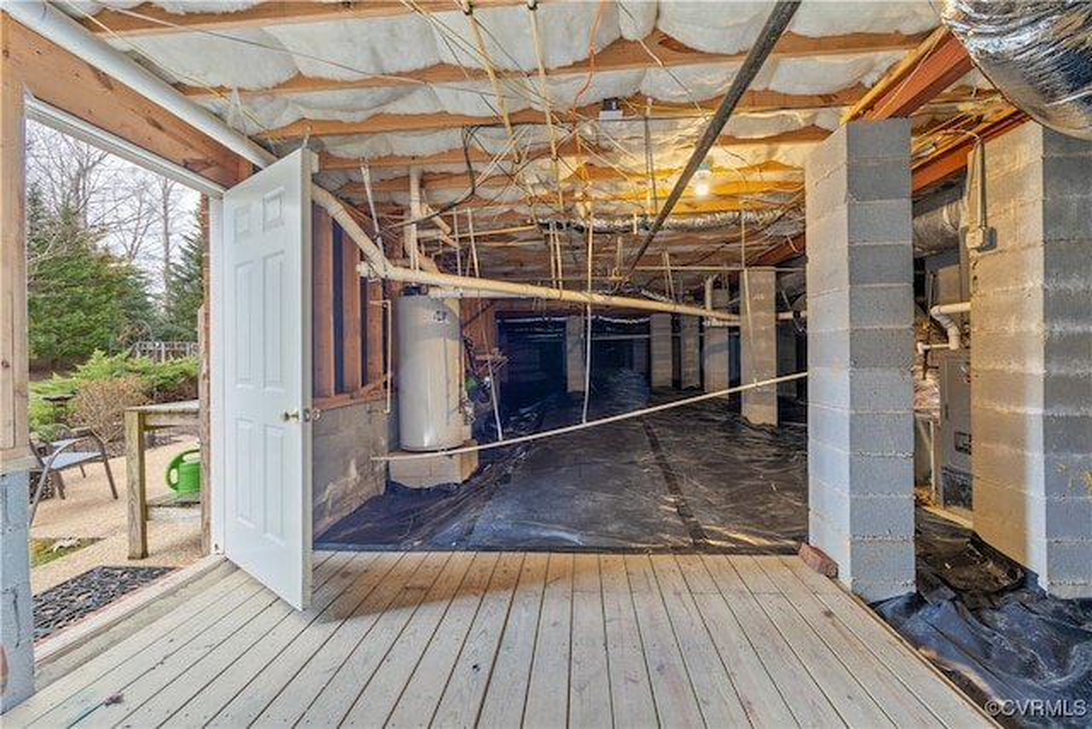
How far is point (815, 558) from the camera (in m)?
2.094
